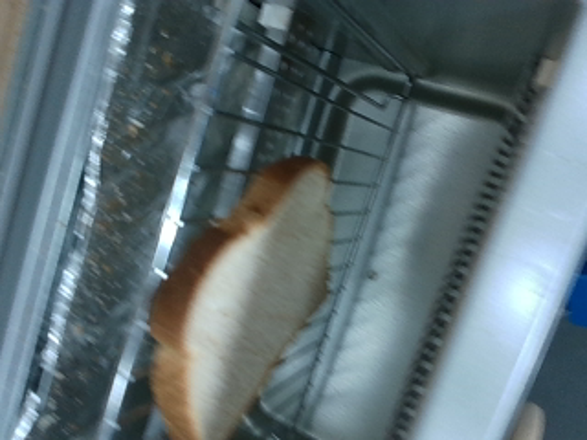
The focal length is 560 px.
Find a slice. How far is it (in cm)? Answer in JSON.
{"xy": [248, 285], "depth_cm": 20.2}
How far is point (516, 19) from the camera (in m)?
0.19
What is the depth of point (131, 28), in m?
0.19
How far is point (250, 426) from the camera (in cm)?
37.7
